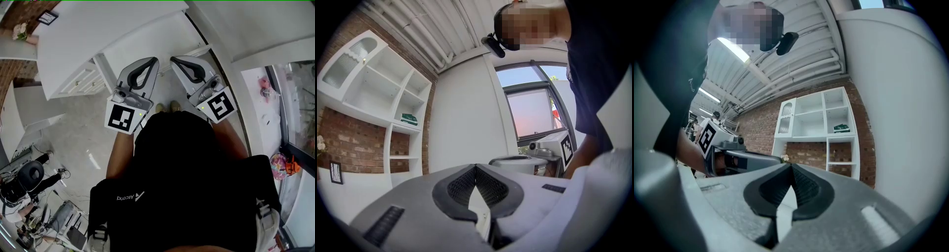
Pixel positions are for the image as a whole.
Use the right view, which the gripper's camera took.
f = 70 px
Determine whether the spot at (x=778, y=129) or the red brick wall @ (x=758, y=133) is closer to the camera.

spot at (x=778, y=129)

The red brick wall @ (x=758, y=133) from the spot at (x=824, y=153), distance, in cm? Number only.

175.9

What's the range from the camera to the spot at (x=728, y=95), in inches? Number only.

106.0

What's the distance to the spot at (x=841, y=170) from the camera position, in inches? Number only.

29.6

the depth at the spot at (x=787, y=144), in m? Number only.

1.355

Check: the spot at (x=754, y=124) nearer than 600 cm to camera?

Yes.

